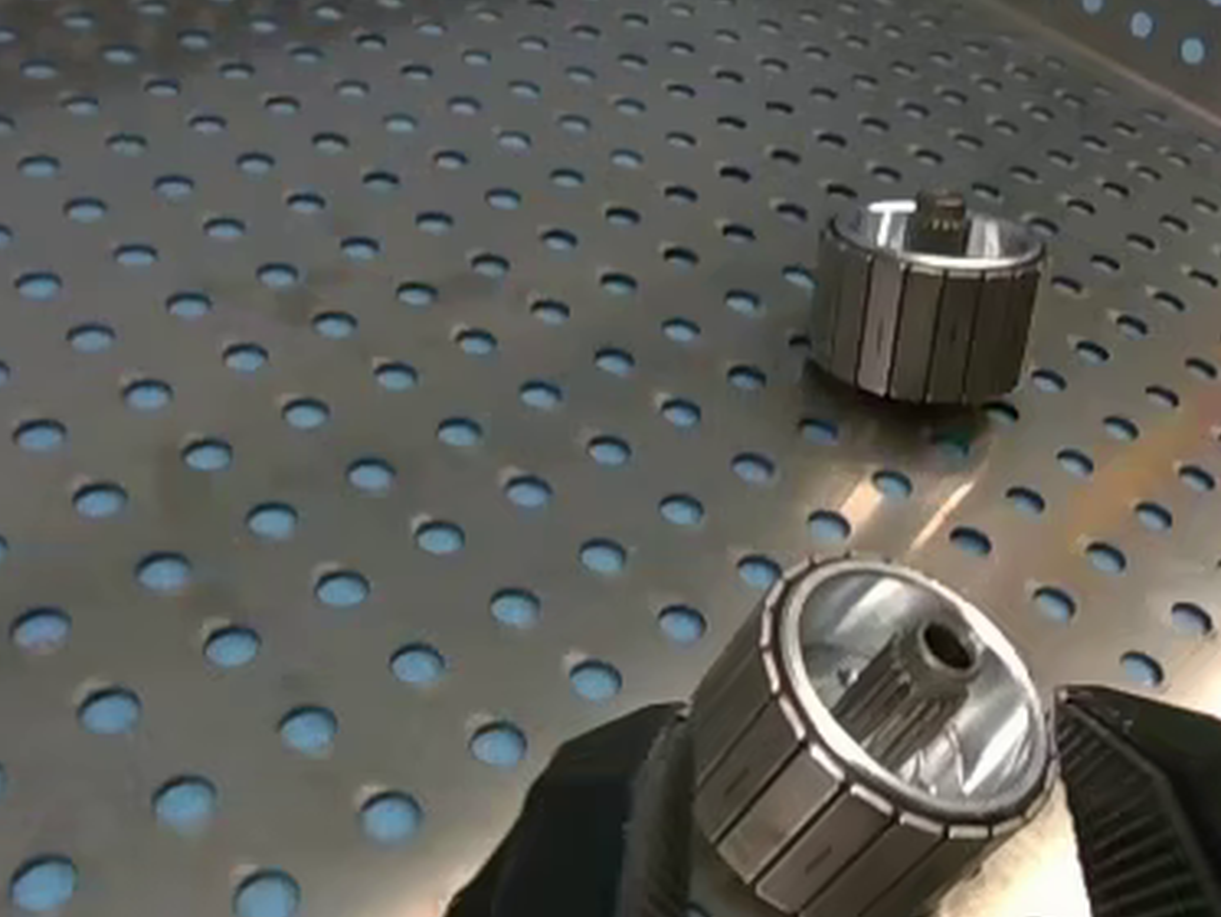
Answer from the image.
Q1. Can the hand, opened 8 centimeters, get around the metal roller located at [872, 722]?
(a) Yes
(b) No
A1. a

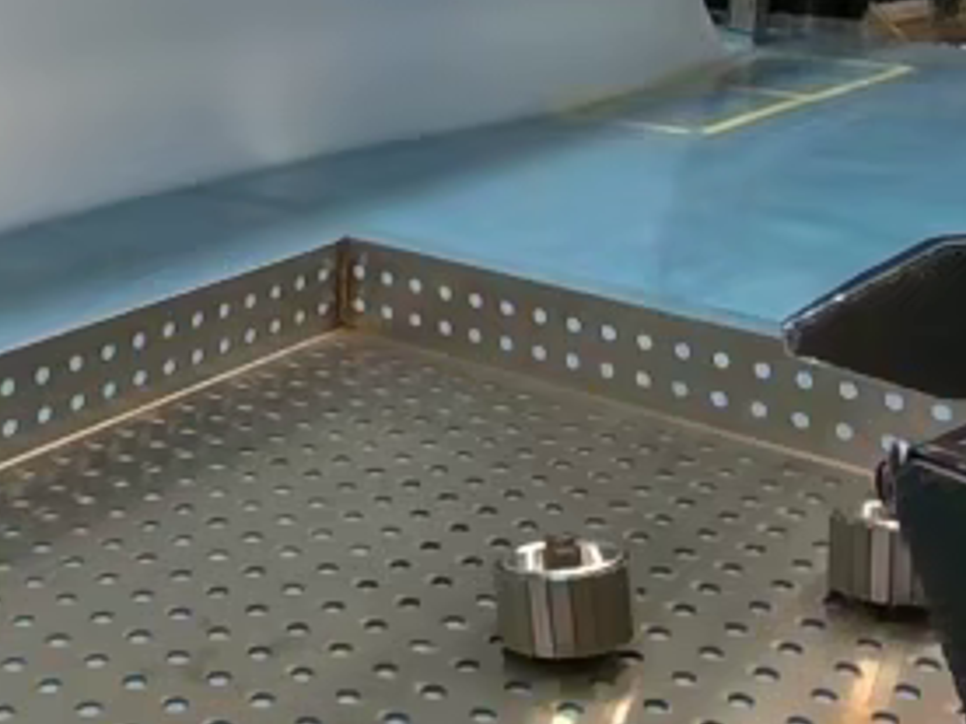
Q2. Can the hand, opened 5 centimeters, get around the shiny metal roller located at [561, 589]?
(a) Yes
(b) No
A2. a

